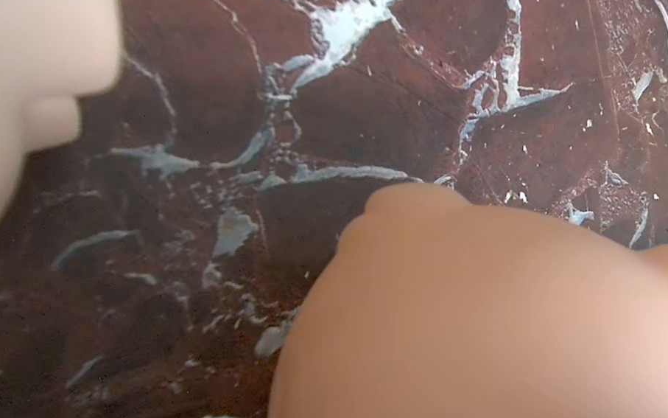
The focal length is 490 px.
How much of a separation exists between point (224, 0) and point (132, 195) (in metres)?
0.060

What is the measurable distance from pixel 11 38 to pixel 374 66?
0.132 m

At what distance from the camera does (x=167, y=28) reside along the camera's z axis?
6.06 inches

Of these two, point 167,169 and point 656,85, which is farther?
point 656,85

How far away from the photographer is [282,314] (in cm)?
15.9

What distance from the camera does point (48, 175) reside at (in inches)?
5.47

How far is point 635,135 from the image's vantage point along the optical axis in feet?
0.865

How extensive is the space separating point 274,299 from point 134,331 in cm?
3.5

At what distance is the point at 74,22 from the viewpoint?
0.223 ft

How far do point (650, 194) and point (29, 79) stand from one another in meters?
0.299

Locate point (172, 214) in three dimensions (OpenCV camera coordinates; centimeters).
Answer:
(-4.0, 0.2, 14.9)

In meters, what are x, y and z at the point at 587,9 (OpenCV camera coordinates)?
(0.141, -0.106, 0.252)

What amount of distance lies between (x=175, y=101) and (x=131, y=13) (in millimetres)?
23

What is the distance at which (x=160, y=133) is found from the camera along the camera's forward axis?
0.493ft

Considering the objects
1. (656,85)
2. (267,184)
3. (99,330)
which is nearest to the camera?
(99,330)

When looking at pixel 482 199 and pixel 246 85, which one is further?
pixel 482 199

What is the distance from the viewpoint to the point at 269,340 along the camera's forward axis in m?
0.156

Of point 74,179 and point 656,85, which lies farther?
point 656,85

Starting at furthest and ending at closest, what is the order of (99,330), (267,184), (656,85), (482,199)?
(656,85), (482,199), (267,184), (99,330)

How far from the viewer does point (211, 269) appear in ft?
0.497

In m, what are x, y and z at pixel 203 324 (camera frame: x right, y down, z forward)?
(-0.033, 0.029, 0.149)

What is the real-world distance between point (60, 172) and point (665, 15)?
1.147 ft

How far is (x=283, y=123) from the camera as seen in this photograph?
6.53 inches
